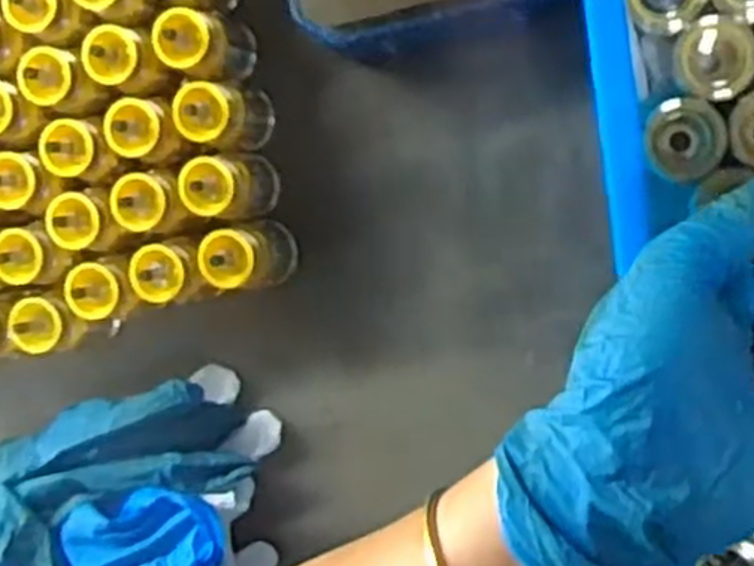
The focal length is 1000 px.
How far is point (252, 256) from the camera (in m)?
0.44
